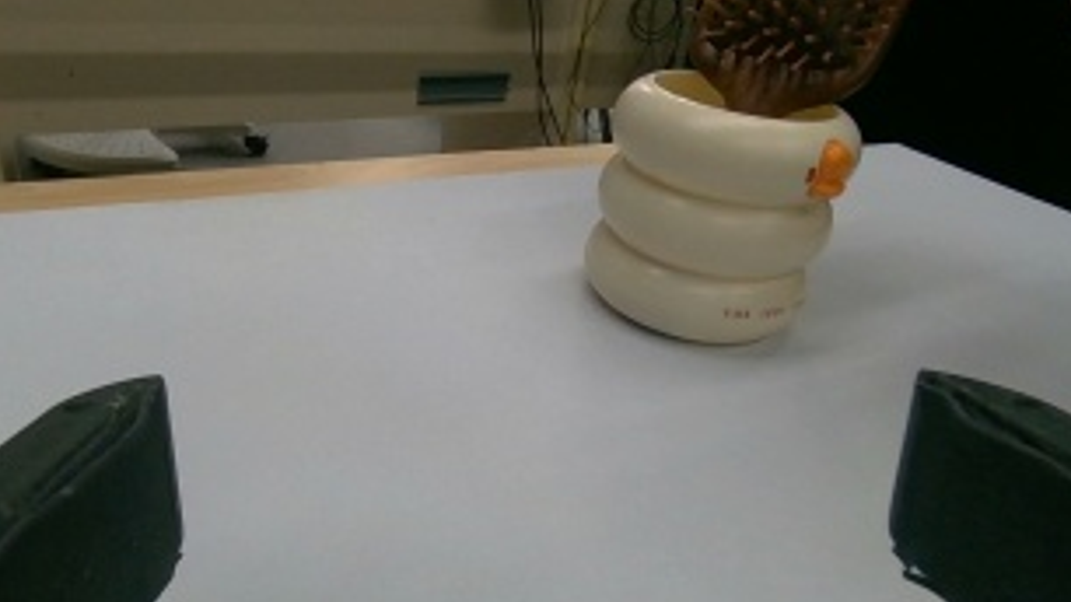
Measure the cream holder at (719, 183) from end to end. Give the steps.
Actual size ~ 9.4 cm
Edges: (686, 339), (741, 114)
Size in the image = sqrt((741 - 686)**2 + (339 - 114)**2) = 232 px
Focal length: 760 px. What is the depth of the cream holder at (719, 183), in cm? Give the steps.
Depth = focal length * actual size / size in the image = 760 * 9.4 / 232 = 30.8 cm
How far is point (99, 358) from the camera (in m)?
0.282
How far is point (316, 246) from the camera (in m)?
0.379
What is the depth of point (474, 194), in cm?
46.0
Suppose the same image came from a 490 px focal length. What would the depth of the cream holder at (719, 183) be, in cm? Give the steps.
Depth = focal length * actual size / size in the image = 490 * 9.4 / 232 = 19.9 cm
